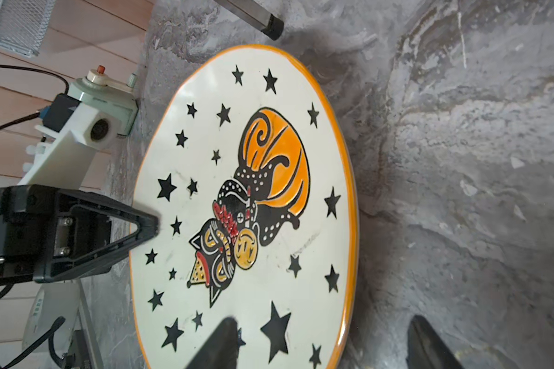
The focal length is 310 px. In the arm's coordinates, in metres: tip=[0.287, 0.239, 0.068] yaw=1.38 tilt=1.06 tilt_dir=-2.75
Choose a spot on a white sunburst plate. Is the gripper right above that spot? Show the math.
White sunburst plate: pixel (247, 185)
Going straight down, the gripper lands at: (316, 334)
Gap right in the picture ≈ -0.100 m
Gap up in the picture ≈ 0.069 m
Picture right, in the arm's axes = (cos(yaw), sin(yaw)) = (cos(1.38), sin(1.38)) = (0.190, 0.982)
Picture up, in the arm's axes = (-sin(yaw), cos(yaw)) = (-0.982, 0.190)
Move = gap right * picture right + gap up * picture up = -0.100 * (0.190, 0.982) + 0.069 * (-0.982, 0.190) = (-0.087, -0.085) m
Goal = tip + move = (0.287, 0.239) + (-0.087, -0.085) = (0.200, 0.154) m
Distance to move = sqrt((-0.087)^2 + (-0.085)^2) = 0.122 m
Lined up (within 0.02 m)? 0.122 >= 0.02, so no
